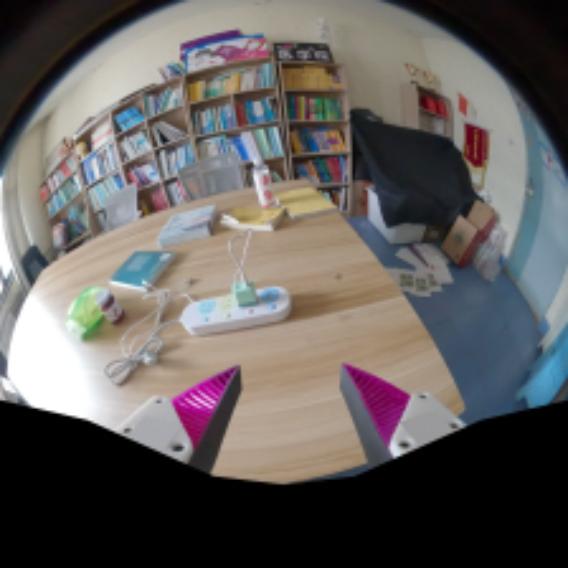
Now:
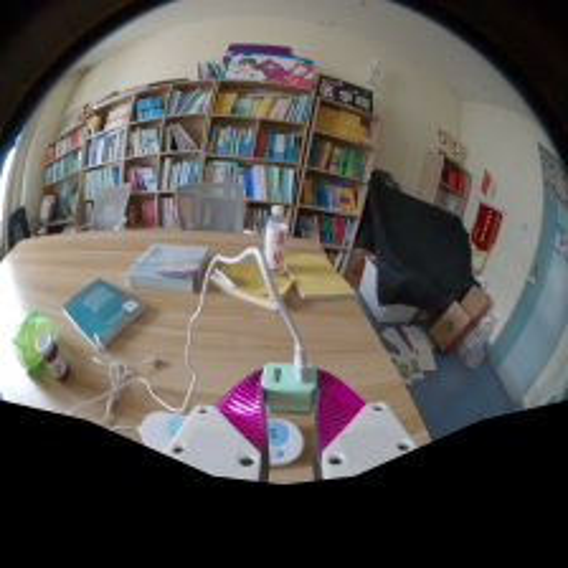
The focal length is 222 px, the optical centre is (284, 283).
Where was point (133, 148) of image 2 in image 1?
[126, 154]
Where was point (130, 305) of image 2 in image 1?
[165, 256]
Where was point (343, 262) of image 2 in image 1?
[347, 196]
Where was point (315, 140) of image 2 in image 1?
[289, 97]
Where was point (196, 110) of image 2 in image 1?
[173, 105]
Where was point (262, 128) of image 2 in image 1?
[237, 100]
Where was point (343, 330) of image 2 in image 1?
[327, 233]
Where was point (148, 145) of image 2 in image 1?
[140, 147]
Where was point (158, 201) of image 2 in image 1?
[165, 188]
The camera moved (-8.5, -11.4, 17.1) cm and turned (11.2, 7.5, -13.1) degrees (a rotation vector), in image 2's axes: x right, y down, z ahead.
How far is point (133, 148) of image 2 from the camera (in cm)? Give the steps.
Same point in image 1: (126, 154)
Lens distortion: too large to triangulate
Estimated depth ≈ 129.5 cm
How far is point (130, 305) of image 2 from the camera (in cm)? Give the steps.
Same point in image 1: (165, 256)
Lens distortion: too large to triangulate
Estimated depth ≈ 42.5 cm
